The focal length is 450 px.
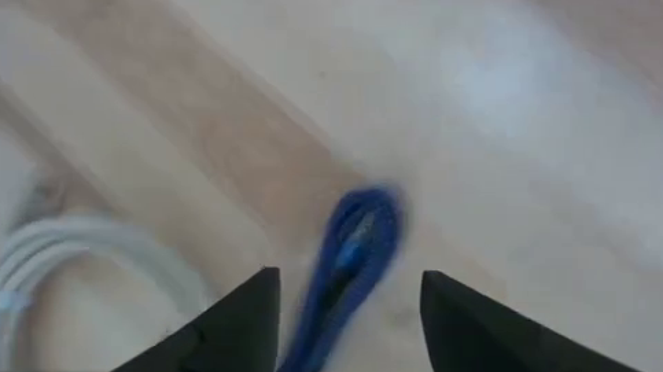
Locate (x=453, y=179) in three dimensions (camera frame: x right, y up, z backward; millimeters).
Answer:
(48, 2, -181)

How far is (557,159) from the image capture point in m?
0.172

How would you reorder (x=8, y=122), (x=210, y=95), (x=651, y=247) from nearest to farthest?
(x=651, y=247), (x=210, y=95), (x=8, y=122)

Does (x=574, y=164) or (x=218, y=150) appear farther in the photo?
(x=218, y=150)

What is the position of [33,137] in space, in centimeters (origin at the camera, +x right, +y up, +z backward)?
(-15.9, 2.6, -23.1)

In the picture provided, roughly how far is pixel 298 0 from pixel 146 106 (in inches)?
3.45

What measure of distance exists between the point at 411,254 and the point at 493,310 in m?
0.106

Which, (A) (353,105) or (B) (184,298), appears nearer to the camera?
(A) (353,105)

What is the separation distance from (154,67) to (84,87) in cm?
4.2

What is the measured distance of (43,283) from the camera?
23.6 cm

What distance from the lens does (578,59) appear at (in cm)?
16.9

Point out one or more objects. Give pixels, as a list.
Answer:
- blue cable (343, 271)

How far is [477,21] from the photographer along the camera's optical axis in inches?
6.93

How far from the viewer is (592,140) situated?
0.169 meters

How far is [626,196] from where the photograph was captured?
0.167 metres

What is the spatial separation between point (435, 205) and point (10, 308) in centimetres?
24.3

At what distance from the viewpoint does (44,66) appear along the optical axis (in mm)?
227

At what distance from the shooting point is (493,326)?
7.4cm
